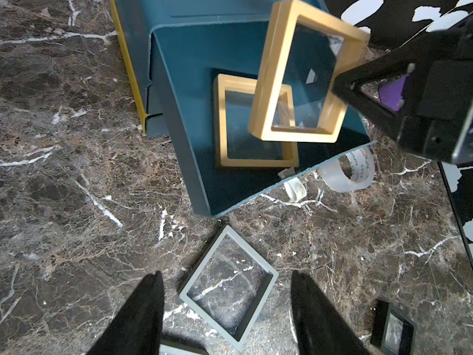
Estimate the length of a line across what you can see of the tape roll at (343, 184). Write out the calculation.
Real size ≈ 10.3 cm
Opposite edges: (325, 183), (374, 163)
Size in pixels = √((374 − 325)² + (183 − 163)²) = 53 px
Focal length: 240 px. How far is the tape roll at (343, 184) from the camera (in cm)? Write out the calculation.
Distance from the camera = focal length × real size / size in pixels = 240 × 10.3 / 53 = 46.6 cm
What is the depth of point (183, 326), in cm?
31.8
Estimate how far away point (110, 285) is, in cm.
30.4
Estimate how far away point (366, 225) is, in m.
0.473
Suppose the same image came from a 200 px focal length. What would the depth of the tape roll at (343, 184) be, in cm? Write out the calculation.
Distance from the camera = focal length × real size / size in pixels = 200 × 10.3 / 53 = 38.9 cm
